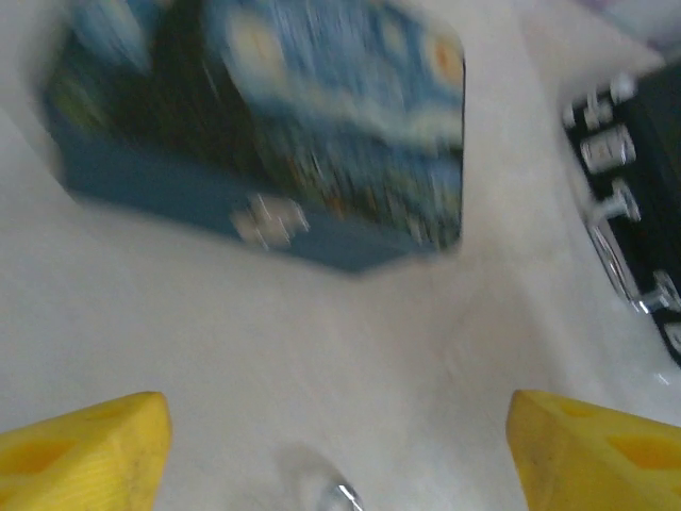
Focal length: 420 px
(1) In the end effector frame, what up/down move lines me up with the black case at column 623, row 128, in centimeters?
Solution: Up by 1.4 centimetres
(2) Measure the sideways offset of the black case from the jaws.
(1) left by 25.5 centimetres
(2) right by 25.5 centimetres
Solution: 2
